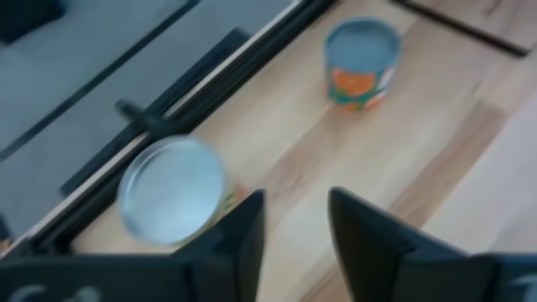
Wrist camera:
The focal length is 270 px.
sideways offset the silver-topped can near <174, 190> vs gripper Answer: 7.5 cm to the left
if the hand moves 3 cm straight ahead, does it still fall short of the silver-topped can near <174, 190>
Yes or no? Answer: yes
